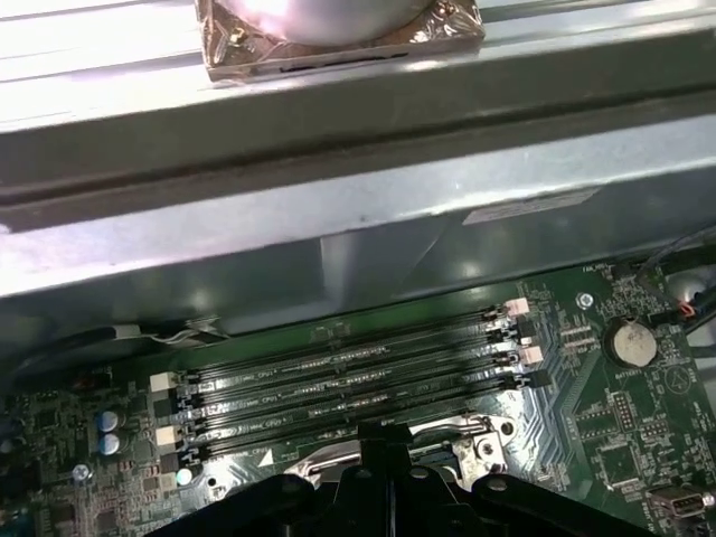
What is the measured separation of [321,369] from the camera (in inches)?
7.64

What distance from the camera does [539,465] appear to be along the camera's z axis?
192 mm

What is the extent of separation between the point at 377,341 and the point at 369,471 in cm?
8.6

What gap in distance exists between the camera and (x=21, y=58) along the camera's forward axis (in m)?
0.245

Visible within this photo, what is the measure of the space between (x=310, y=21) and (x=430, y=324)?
0.175 meters

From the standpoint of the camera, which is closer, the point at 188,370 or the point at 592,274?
the point at 188,370

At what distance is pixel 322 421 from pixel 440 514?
10.4 centimetres

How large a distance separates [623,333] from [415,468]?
13.6 centimetres

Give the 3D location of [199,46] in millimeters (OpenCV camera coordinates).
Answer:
(-91, -131, 252)

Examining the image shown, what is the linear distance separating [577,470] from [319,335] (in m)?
0.128

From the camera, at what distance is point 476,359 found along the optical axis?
0.197 meters

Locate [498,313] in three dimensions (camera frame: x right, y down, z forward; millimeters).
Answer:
(63, 18, 197)

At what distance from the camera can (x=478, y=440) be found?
0.188 m

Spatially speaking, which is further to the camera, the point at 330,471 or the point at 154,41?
the point at 154,41

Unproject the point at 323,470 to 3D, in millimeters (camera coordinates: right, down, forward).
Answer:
(-14, 81, 182)

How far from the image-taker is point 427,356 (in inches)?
7.77

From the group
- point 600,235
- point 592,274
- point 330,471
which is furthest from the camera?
point 592,274

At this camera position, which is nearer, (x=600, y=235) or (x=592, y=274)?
(x=600, y=235)

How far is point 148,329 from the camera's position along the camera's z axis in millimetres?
160

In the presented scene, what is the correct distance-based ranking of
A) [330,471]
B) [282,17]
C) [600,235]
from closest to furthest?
[600,235] < [330,471] < [282,17]

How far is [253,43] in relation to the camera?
9.70 inches

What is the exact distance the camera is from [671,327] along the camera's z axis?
20.8 centimetres

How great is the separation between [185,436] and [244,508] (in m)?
0.089
